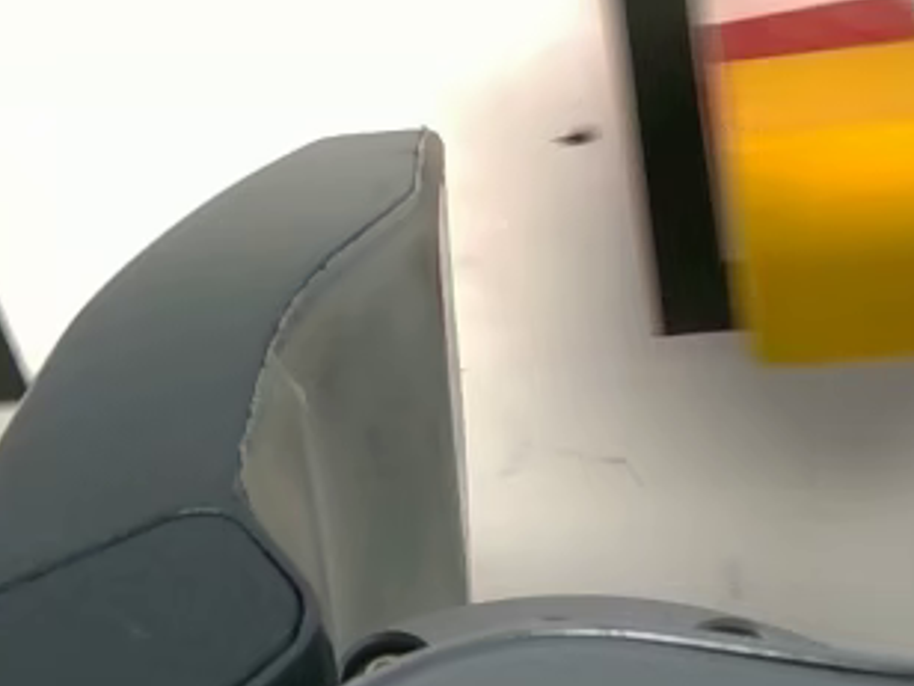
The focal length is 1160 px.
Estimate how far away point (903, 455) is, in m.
0.281
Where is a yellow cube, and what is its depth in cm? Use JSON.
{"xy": [873, 161], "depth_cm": 16.5}
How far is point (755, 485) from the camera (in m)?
0.291
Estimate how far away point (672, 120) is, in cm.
25.5
